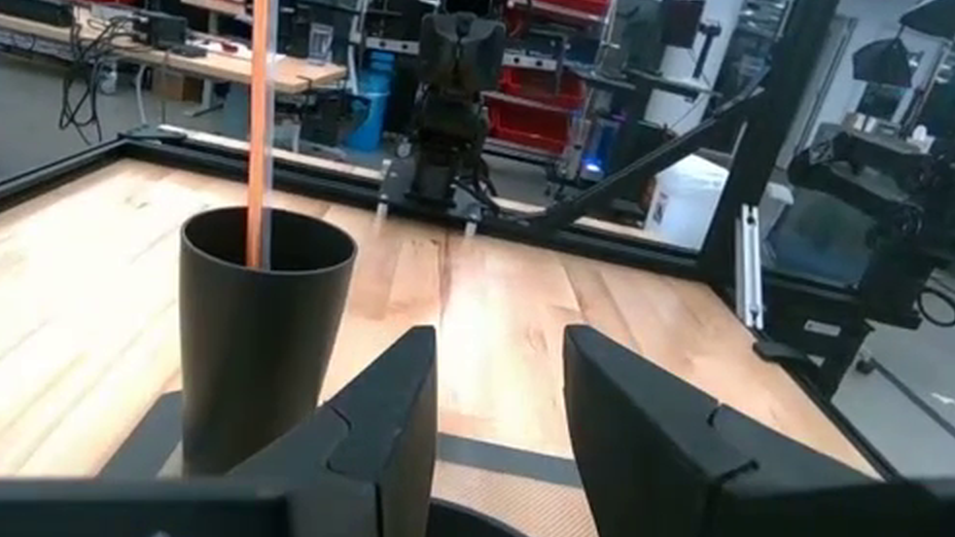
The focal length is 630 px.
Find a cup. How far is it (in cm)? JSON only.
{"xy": [265, 341], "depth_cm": 26.2}
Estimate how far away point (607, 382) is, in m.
0.082
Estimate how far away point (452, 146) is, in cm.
74.7
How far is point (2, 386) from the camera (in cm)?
34.2
